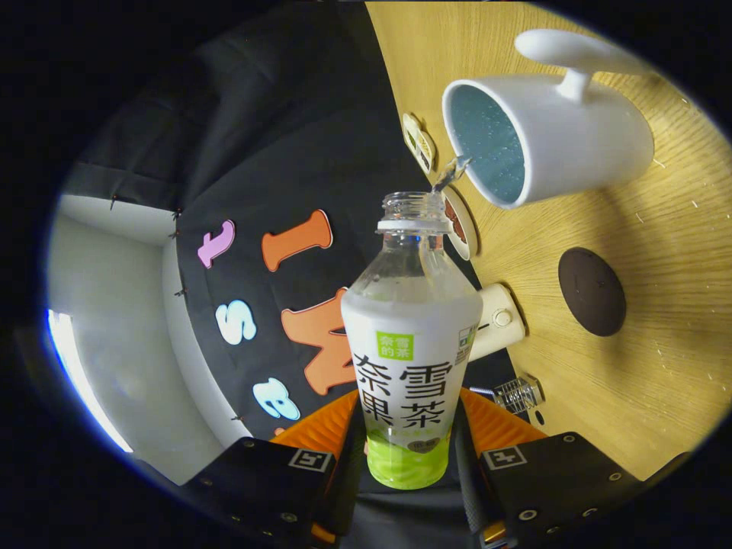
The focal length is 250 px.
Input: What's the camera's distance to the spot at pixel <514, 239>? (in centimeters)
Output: 30.8 cm
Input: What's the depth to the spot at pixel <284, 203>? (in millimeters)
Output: 874 mm
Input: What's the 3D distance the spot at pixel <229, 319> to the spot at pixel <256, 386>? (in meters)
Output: 0.347 m
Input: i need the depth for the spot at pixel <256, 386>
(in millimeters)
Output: 899 mm
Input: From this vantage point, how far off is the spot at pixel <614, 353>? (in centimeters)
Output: 14.0 cm
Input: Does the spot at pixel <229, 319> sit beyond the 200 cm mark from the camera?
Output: no
